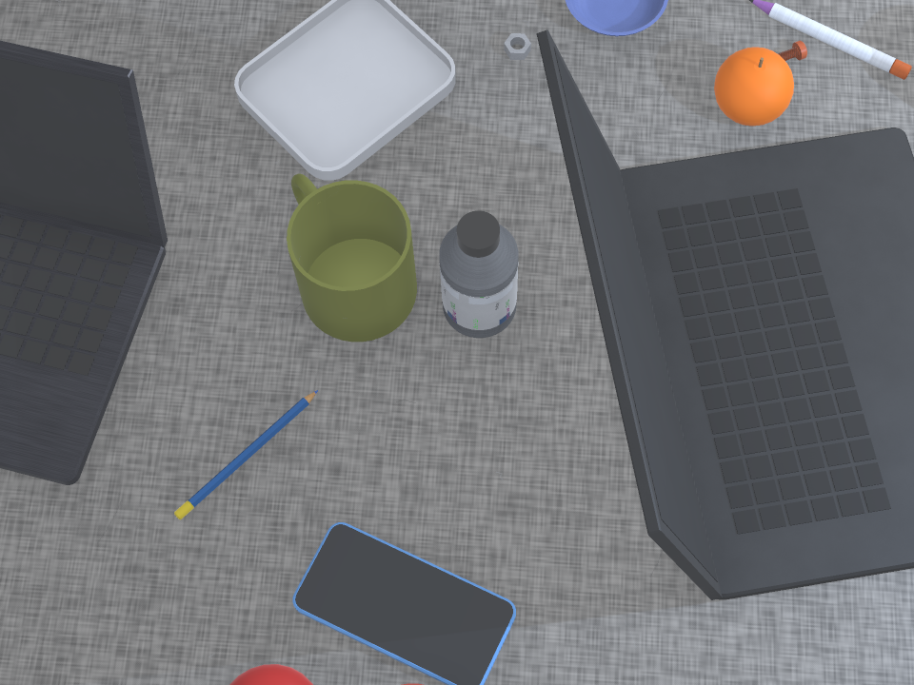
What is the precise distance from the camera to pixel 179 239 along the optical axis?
1168mm

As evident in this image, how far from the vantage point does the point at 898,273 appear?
3.705 feet

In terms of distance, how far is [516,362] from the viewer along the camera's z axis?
3.675 feet

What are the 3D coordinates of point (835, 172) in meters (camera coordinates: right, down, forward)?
(0.296, -0.133, 1.165)

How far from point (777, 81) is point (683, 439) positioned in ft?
0.973

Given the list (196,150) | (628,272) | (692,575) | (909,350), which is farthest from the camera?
(196,150)

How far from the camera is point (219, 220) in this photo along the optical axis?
3.850 ft

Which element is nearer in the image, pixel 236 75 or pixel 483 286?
pixel 483 286

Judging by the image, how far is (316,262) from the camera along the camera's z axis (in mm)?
1153

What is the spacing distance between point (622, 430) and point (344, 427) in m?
0.205

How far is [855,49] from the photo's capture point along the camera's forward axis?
1.212 metres

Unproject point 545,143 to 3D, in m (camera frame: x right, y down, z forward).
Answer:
(0.071, -0.160, 1.195)

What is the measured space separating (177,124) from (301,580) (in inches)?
15.68

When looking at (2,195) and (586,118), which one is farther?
(2,195)

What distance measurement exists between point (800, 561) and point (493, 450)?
232 mm

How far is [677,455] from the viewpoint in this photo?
39.76 inches

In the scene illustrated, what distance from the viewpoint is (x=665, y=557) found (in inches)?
41.65

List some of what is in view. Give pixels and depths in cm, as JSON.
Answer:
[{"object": "tray", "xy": [345, 84], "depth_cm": 121.8}, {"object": "pencil", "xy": [244, 457], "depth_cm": 108.7}]
